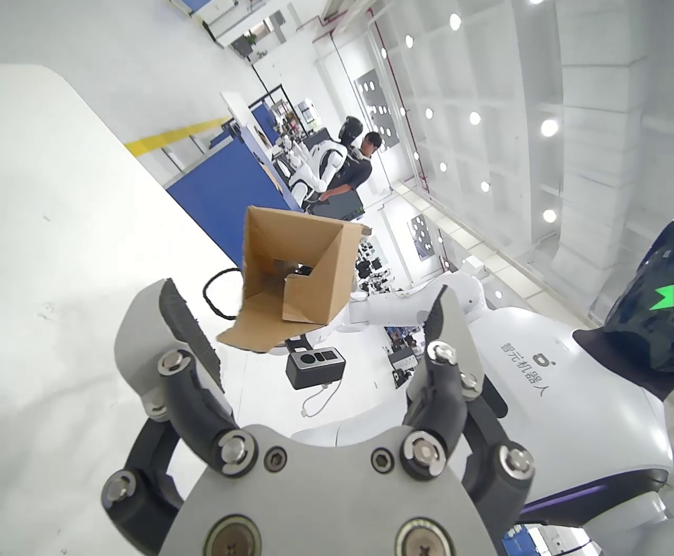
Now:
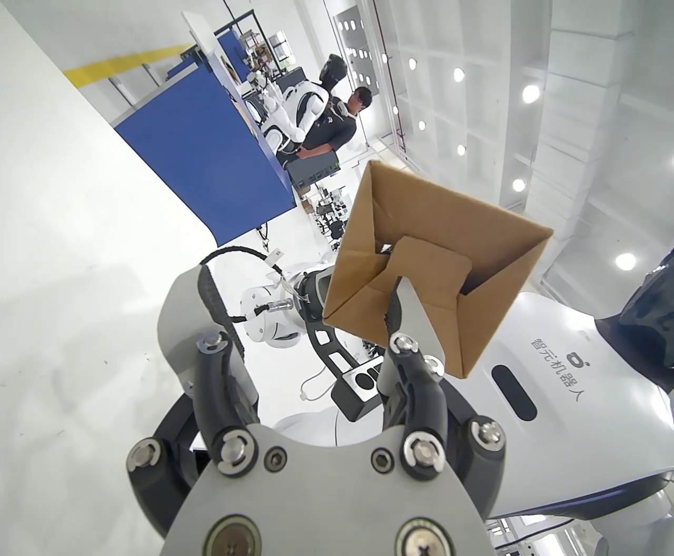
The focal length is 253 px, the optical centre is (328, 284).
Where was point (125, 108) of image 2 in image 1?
[175, 172]
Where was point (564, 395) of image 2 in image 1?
[529, 391]
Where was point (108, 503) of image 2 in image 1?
hidden
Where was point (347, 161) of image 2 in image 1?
[372, 205]
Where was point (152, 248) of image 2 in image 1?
[190, 278]
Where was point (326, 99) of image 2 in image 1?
[345, 153]
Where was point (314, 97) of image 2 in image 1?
[334, 153]
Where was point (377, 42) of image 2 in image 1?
[394, 98]
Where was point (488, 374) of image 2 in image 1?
hidden
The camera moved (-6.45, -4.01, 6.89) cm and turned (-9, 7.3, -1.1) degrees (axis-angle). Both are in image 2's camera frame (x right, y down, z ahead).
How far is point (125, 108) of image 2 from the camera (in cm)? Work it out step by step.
Match in image 1: (175, 172)
Lens distortion: too large to triangulate
Depth by eye: about 158.3 cm
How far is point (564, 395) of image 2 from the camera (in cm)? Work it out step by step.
Match in image 1: (529, 391)
Lens distortion: too large to triangulate
Depth by eye: about 26.1 cm
